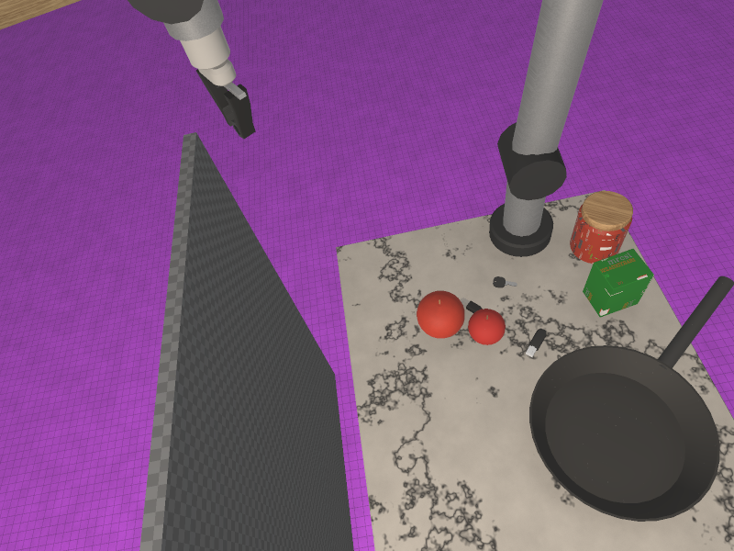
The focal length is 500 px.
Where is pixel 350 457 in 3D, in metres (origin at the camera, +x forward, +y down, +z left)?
(1.386, 0.506, 0.047)

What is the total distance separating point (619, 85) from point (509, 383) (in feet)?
5.66

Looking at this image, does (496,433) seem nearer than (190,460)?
No

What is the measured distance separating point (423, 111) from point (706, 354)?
136.6cm

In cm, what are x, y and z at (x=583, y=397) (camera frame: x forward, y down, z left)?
(75.5, 18.4, -32.7)

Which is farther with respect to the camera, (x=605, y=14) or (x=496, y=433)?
(x=605, y=14)

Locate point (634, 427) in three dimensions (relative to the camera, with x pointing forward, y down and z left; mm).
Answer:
(720, 220, -387)

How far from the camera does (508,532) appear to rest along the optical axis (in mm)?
679

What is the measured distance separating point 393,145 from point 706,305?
4.820ft

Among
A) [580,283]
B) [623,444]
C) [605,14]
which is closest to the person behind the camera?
[623,444]

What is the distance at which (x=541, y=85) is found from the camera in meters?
0.64

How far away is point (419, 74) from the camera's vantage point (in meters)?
2.25

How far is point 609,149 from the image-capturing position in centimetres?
183.5

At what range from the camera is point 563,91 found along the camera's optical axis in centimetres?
64.1

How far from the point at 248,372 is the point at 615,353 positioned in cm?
55.3

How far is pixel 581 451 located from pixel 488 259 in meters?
0.36

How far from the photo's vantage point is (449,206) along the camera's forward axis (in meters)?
1.81

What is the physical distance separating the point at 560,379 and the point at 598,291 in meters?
0.16

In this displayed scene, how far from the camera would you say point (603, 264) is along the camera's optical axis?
2.541ft

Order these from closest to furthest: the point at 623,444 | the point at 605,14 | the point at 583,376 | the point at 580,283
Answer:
the point at 623,444 → the point at 583,376 → the point at 580,283 → the point at 605,14

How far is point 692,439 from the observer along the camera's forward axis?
69.0 cm

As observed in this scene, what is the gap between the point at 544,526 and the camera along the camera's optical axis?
675mm
